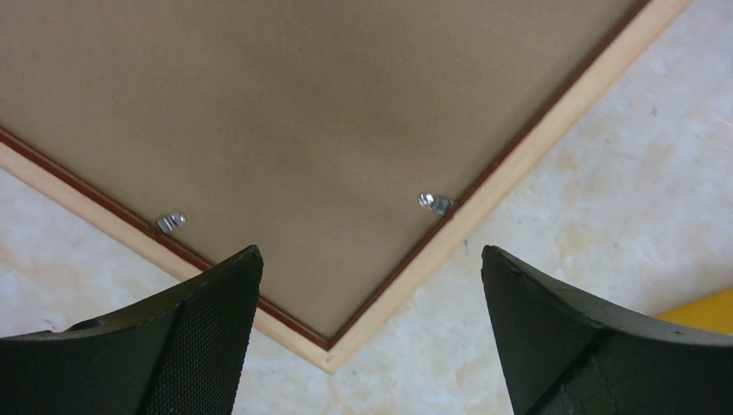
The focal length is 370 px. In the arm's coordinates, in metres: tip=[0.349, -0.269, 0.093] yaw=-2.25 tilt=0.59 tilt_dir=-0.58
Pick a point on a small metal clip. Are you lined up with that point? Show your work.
Small metal clip: pixel (436, 203)
Where the gripper would land: (380, 208)
Error right in the image ≈ 0.031 m
Error up in the image ≈ 0.005 m
Image right, in the arm's axes = (cos(yaw), sin(yaw)) = (cos(-2.25), sin(-2.25)) = (-0.628, -0.778)
Image up, in the arm's axes = (-sin(yaw), cos(yaw)) = (0.778, -0.628)
Move = error right * image right + error up * image up = 0.031 * (-0.628, -0.778) + 0.005 * (0.778, -0.628) = (-0.016, -0.027) m
Target = tip + move = (0.349, -0.269) + (-0.016, -0.027) = (0.333, -0.296) m
Length of the move = sqrt((-0.016)^2 + (-0.027)^2) = 0.031 m
Lined up (within 0.02 m)? 0.031 >= 0.02, so no
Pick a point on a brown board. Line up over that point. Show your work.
Brown board: pixel (270, 117)
Where the gripper would land: (380, 208)
Error right in the image ≈ -0.057 m
Error up in the image ≈ 0.052 m
Image right, in the arm's axes = (cos(yaw), sin(yaw)) = (cos(-2.25), sin(-2.25)) = (-0.628, -0.778)
Image up, in the arm's axes = (-sin(yaw), cos(yaw)) = (0.778, -0.628)
Move = error right * image right + error up * image up = -0.057 * (-0.628, -0.778) + 0.052 * (0.778, -0.628) = (0.076, 0.012) m
Target = tip + move = (0.349, -0.269) + (0.076, 0.012) = (0.425, -0.257) m
Length of the move = sqrt(0.076^2 + 0.012^2) = 0.077 m
Lined up before moving (within 0.02 m)? 0.077 >= 0.02, so no
